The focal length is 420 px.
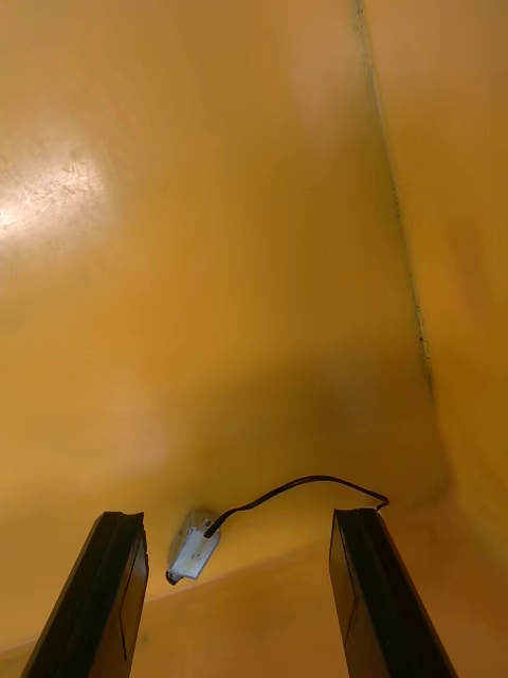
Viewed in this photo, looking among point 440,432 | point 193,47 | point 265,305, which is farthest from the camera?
point 440,432

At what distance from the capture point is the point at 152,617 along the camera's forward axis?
0.500 feet

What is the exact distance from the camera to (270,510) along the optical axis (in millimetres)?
147

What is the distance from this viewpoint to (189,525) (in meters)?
0.140

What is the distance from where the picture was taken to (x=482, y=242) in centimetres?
9.1

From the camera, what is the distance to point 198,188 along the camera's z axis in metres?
0.111

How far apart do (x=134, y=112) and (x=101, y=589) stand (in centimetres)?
10.7

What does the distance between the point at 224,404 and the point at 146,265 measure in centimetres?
4.9

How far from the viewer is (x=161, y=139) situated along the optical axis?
0.349 ft

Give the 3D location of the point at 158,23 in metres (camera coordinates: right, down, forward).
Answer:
(-0.021, -0.073, 0.098)

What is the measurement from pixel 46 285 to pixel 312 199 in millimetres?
78

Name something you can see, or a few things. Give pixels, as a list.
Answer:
- black cable (283, 488)

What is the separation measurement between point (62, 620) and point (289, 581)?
3.92 inches

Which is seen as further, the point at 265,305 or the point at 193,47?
the point at 265,305

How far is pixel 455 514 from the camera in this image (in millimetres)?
148

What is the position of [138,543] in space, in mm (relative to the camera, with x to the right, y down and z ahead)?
(-24, 48, 92)

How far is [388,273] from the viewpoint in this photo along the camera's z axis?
0.124m

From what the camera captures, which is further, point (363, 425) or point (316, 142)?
point (363, 425)
